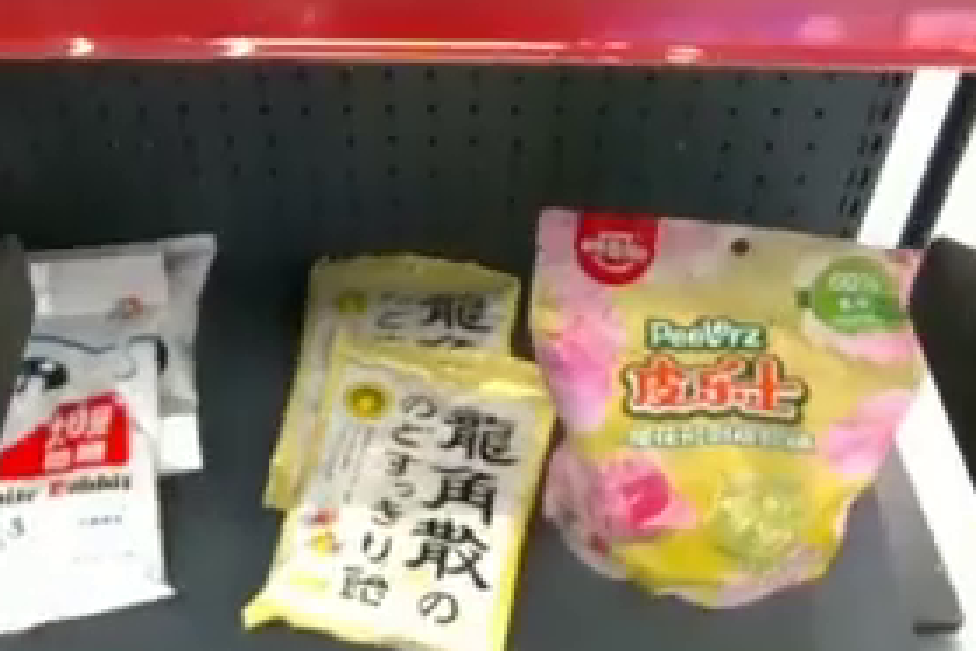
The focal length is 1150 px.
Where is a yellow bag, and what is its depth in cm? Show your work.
Pixel: (407, 523)
Edges: (309, 475), (527, 525)
Span in the image = sqrt((527 - 309)^2 + (525 - 475)^2) = 224 px
Physical span: about 11.8 cm
Depth = focal length * physical span / span in the image = 1150 * 11.8 / 224 = 60.6 cm
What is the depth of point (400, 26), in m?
0.26
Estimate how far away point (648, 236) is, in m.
0.49
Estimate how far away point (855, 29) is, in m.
0.26
